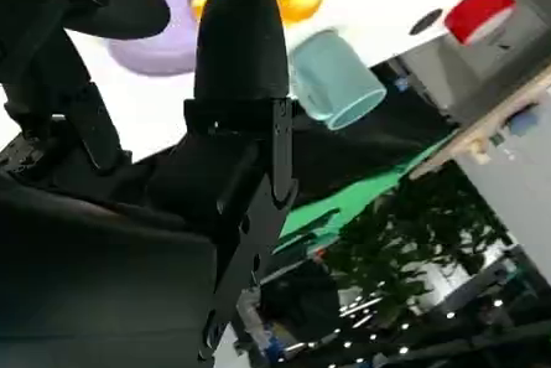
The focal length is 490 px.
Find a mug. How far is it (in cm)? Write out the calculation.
Location: (334, 87)
Opposite edges: (300, 45), (360, 117)
Size in the image = √((360 - 300)² + (117 - 45)²) = 94 px
True size ≈ 11.0 cm
Depth = focal length × true size / size in the image = 490 × 11.0 / 94 = 57.3 cm
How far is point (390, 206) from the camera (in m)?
3.485
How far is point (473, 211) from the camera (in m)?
3.341
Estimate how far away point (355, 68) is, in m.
0.539
